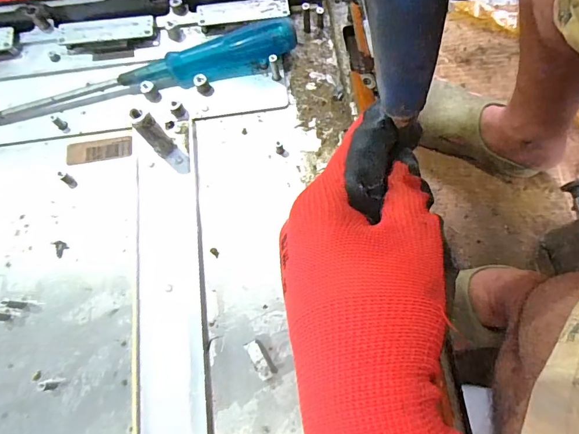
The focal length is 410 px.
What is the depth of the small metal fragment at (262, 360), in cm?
26.6
